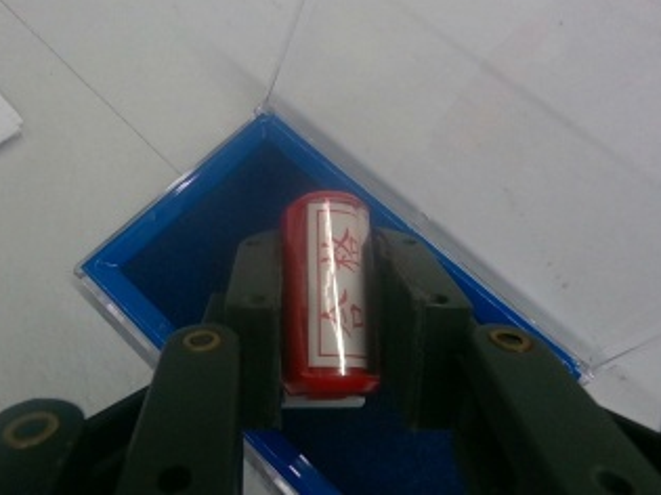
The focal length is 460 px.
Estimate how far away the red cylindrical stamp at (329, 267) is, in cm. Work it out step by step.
Real size ≈ 4.5 cm
Edge pixels: (328, 191), (331, 397)
Size in pixels = √((331 - 328)² + (397 - 191)²) = 206 px
Distance from the camera = focal length · real size / size in pixels = 460 · 4.5 / 206 = 10.0 cm
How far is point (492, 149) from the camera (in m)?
0.18
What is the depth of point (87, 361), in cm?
14.4
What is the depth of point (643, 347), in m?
0.16
